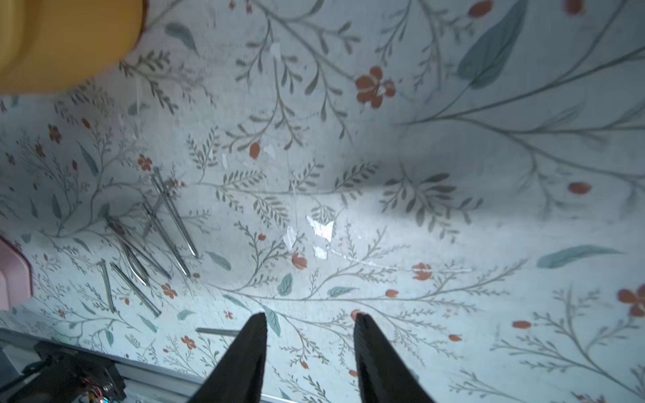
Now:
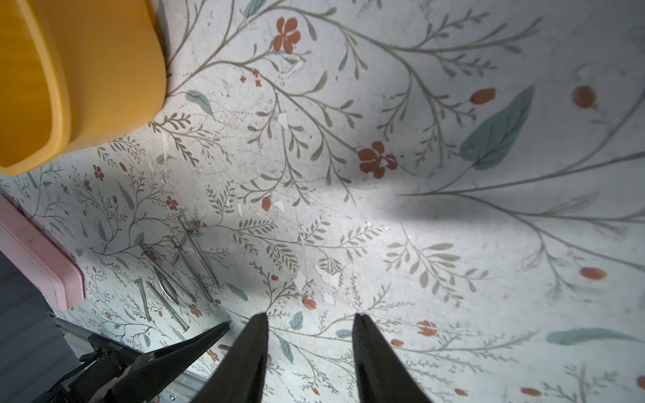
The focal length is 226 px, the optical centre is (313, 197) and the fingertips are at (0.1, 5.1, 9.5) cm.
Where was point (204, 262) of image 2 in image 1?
[181, 230]
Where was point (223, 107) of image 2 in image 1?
[208, 40]
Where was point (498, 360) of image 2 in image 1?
[491, 295]
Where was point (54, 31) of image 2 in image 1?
out of view
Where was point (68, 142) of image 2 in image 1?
[17, 55]
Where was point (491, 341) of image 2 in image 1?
[485, 275]
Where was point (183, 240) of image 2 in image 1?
[158, 206]
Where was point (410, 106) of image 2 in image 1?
[409, 25]
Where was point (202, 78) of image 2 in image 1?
[185, 7]
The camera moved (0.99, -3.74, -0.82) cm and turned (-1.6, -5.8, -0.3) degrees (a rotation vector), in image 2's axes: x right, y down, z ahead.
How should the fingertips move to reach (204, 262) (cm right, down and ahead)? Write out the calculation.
Match in image 1: (181, 230)
Lens distortion: small
Without the rotation = (181, 230) rotated by (1.6, 5.8, 0.3) degrees = (210, 221)
Shift in y = 221 − 262 = -41 px
Pixels from centre = 221 − 197 = 24 px
Depth = (focal length × move down − pixels from centre × move ahead) / shift = (226 × (-3.74) − 24 × (-0.82)) / (-41) = (-845.24 − (-19.68)) / (-41) = -825.56 / (-41) = 20.1 cm
Right of the camera ≈ -9.7 cm
Down from the camera ≈ 5.5 cm
From the fingertips = (right, down, depth) − fingertips = (-9.7, 5.5, 20.1) − (0.1, 5.1, 9.5) = (-9.8, 0.4, 10.6) cm
Would closing now pinch that exact spot? no
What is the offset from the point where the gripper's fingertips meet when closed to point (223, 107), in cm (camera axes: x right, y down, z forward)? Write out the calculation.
Match in image 1: (208, 40)
Lens distortion: small
Without the rotation = (208, 40) rotated by (1.6, 5.8, 0.3) degrees = (234, 37)
Shift in y = 37 − 107 = -70 px
Pixels from centre = 37 − 197 = -160 px
Depth = (focal length × move down − pixels from centre × move ahead) / shift = (226 × (-3.74) − (-160) × (-0.82)) / (-70) = (-845.24 − 131.2) / (-70) = -976.44 / (-70) = 13.9 cm
Right of the camera ≈ -5.5 cm
Down from the camera ≈ -5.1 cm
From the fingertips = (right, down, depth) − fingertips = (-5.5, -5.1, 13.9) − (0.1, 5.1, 9.5) = (-5.6, -10.2, 4.4) cm
Would closing now pinch that exact spot? no
